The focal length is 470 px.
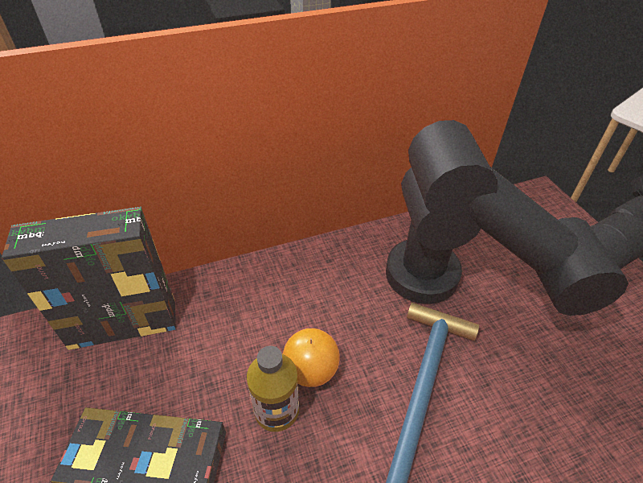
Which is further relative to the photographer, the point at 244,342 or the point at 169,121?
the point at 169,121

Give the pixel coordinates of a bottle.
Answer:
(273, 390)

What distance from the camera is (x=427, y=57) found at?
0.923 metres

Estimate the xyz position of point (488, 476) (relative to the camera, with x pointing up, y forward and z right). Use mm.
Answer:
(-304, 602, 215)

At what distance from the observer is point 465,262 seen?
0.858 meters

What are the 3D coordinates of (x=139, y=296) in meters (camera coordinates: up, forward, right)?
(-0.080, 0.675, -0.264)

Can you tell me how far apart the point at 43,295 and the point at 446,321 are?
586 millimetres

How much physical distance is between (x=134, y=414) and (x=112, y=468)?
67mm

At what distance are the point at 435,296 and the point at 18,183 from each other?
737 mm

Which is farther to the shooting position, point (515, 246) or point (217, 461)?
point (515, 246)

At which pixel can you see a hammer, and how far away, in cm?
(424, 384), 66.2 cm

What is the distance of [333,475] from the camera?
1.973 ft

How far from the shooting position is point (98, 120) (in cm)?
77.7

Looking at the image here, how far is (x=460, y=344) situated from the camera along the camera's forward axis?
73.8 centimetres

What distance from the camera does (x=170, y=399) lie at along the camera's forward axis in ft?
2.196

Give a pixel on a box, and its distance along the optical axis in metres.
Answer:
(93,276), 0.626 metres

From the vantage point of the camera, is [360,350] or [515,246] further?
[360,350]

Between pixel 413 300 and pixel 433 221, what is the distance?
18.0 centimetres

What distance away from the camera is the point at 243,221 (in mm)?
1049

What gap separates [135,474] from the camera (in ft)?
1.857
